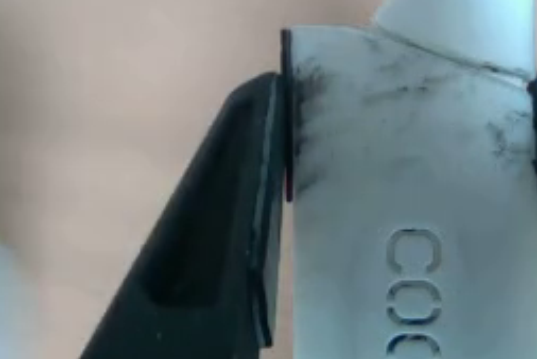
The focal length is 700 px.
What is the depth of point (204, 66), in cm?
44.9
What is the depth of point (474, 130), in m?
0.140
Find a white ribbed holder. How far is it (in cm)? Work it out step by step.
Location: (419, 224)
Endpoints: (300, 111), (529, 109)
Size in the image = sqrt((529 - 300)^2 + (111 - 109)^2) = 229 px
Actual size ≈ 4.7 cm
Distance from the camera = focal length * actual size / size in the image = 700 * 4.7 / 229 = 14.4 cm
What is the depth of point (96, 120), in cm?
42.6
